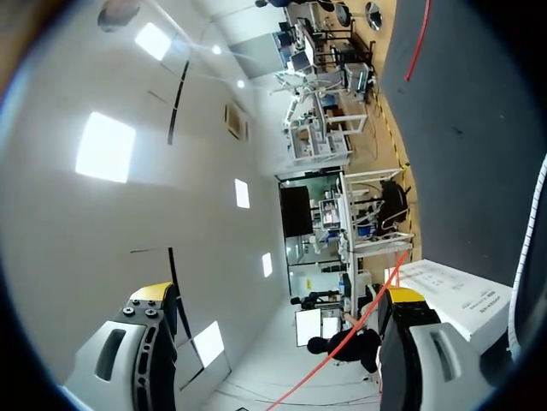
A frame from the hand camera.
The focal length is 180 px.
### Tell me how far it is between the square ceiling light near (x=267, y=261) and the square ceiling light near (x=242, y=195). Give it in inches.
80.4

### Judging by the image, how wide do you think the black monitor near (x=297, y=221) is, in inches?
13.9

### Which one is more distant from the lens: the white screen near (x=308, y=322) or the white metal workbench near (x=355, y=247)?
white screen

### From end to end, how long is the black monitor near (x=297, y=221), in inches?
23.5

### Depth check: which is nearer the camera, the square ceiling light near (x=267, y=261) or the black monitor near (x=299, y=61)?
black monitor

